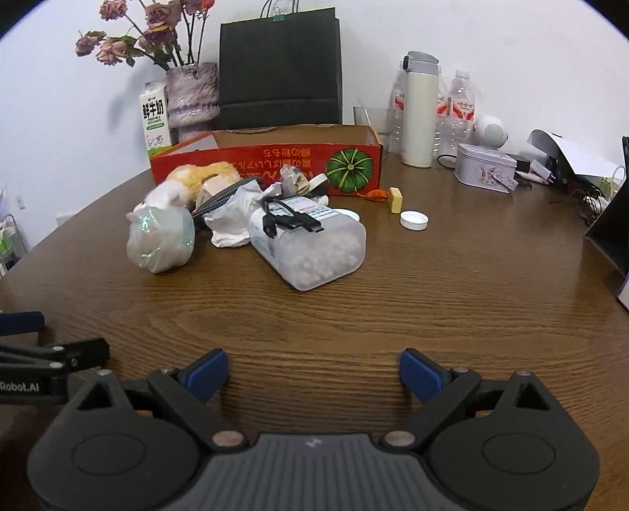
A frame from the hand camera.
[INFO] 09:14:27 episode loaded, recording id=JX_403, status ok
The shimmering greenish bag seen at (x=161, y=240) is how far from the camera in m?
Approx. 0.211 metres.
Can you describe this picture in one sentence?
A dark gripper with blue-tipped jaws faces a brown wooden table holding a red box, a clear plastic container, a vase of flowers, a black bag, bottles and other clutter.
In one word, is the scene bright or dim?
Bright
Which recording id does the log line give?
JX_403
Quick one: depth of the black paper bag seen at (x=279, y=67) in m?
Approx. 0.459 metres.
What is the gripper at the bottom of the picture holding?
Nothing, it's empty.
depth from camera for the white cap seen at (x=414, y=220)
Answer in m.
Approx. 0.287 metres.
